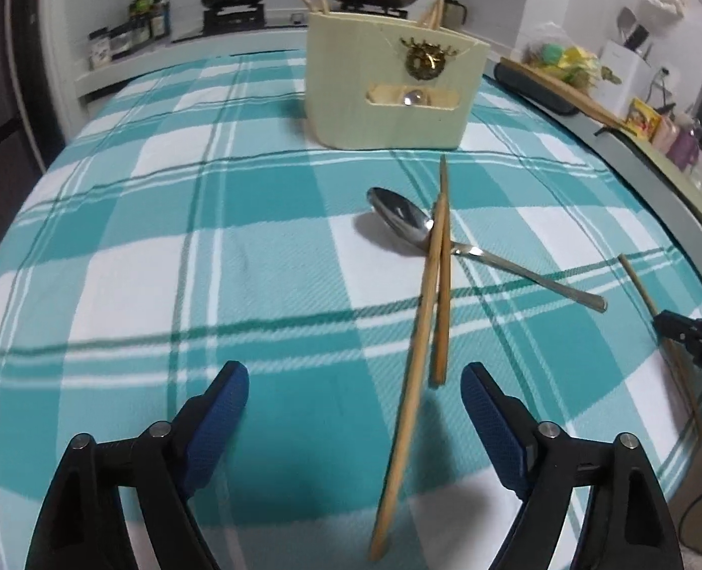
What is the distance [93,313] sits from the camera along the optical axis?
5.52 inches

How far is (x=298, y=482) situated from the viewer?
108 millimetres

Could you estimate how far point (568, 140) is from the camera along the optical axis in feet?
1.377

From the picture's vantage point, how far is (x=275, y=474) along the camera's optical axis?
0.356ft

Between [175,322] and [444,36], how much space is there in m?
0.287

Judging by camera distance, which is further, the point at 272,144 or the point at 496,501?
the point at 272,144

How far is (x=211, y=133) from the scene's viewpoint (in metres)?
0.274

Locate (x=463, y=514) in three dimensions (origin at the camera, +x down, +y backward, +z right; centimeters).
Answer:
(9.9, -10.0, 4.8)

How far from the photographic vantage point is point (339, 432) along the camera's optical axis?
0.123 m

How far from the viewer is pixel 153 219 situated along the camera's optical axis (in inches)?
7.54

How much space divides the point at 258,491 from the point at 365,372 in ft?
0.242

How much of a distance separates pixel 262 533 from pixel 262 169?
245 millimetres

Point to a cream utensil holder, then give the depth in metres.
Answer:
(390, 84), 0.222 metres

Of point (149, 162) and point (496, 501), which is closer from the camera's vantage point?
point (496, 501)

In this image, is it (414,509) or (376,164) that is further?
(376,164)

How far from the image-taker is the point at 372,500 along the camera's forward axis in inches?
4.14

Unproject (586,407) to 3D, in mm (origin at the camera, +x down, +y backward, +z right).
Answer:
(72, -133, 137)

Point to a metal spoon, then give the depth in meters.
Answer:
[400,214], 0.182 meters

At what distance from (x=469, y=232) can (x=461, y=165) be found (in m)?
0.103
